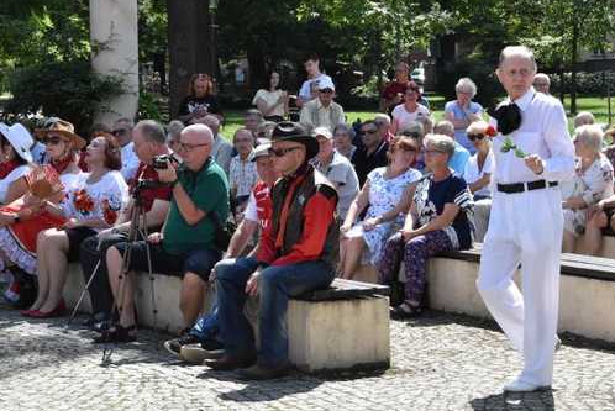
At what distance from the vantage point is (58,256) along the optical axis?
1124 centimetres

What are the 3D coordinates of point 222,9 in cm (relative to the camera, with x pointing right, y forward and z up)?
(-302, 4888, 702)

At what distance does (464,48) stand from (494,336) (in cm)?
4511

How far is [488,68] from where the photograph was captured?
41.2 m

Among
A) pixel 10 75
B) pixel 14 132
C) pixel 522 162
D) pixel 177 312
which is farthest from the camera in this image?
pixel 10 75

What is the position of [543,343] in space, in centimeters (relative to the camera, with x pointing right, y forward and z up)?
(132, 770, -77)

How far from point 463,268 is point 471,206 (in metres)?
0.55

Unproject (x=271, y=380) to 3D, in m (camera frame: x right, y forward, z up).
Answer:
(-0.22, 8.34, -1.07)

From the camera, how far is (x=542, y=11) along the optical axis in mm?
38256

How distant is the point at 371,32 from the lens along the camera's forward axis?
45.5 metres

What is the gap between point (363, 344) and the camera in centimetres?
863

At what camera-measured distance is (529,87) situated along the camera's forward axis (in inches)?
304

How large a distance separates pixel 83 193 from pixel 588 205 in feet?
14.0

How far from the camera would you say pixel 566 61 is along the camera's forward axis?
38.8 m

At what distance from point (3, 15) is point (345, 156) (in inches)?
283

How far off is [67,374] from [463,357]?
257 cm

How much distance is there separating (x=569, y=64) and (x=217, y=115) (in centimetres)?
2722

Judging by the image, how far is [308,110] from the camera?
1606cm

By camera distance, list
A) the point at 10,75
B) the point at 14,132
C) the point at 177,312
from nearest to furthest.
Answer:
the point at 177,312, the point at 14,132, the point at 10,75

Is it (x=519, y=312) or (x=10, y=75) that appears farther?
(x=10, y=75)

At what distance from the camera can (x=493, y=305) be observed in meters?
8.07

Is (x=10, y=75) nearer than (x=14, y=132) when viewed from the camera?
No

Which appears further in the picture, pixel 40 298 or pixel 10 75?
pixel 10 75
